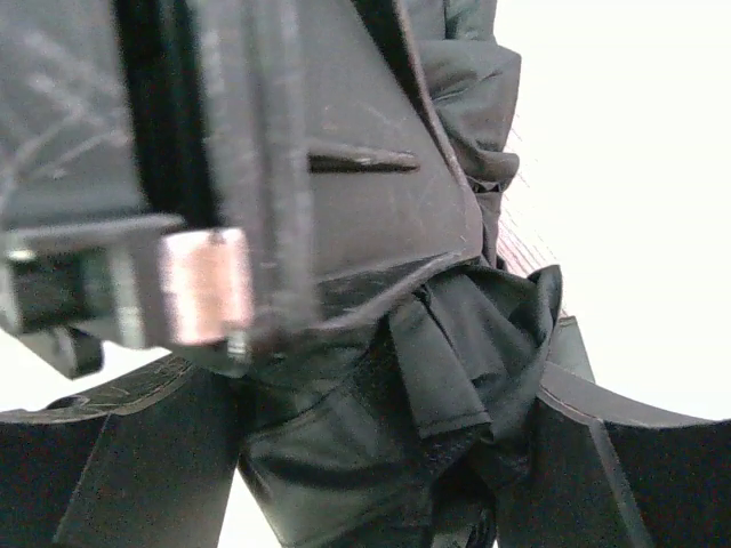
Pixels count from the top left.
Prompt: Using depth, how far is the surface at <26, 329> from the surface at <456, 244>? Measure in centimetres.
Response: 8.8

Prompt: Which is nearer in depth, the surface at <360, 194> or the surface at <166, 89>?
Response: surface at <166, 89>

Prompt: If I'm looking through this camera, how far away is the surface at <528, 410>? Measure in centimetres.
Response: 9.2

Prompt: If you measured from the camera, would the surface at <456, 244> or the surface at <394, 114> be closer?
Response: surface at <394, 114>

